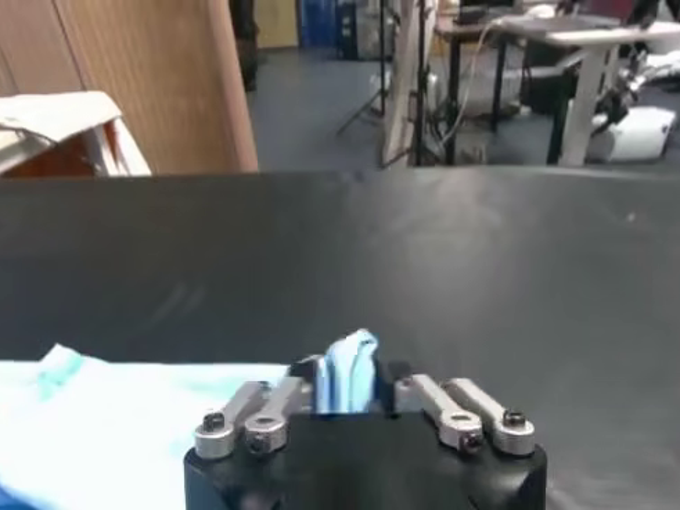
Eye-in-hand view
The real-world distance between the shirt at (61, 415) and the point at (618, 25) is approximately 158.2 cm.
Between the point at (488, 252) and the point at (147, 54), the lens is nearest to the point at (488, 252).
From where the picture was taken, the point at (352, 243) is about 39.3 cm away.
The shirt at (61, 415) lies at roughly 23.2 cm from the camera.
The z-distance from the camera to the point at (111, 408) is 23.3 cm.
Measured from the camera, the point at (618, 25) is 129.4 cm away.
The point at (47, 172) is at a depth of 108.7 cm.
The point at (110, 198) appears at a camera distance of 51.0 cm.
